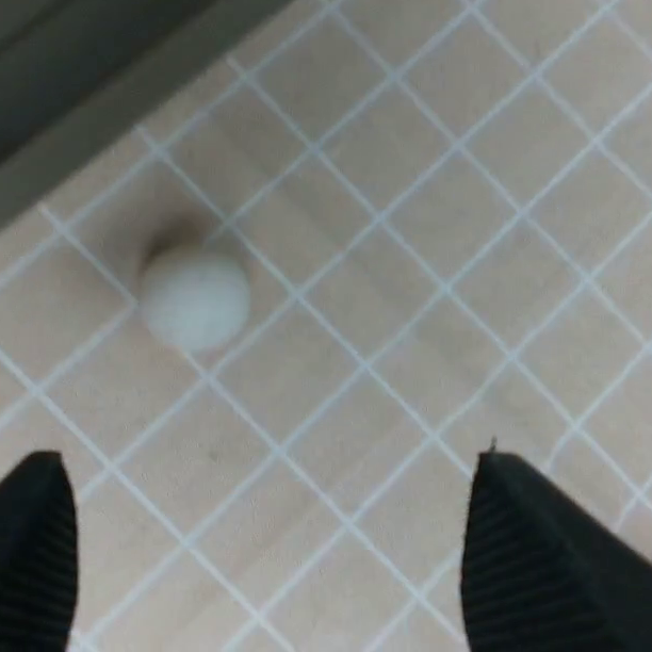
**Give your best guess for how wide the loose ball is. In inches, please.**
~1.5 inches

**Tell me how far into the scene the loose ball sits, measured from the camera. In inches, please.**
~12.7 inches

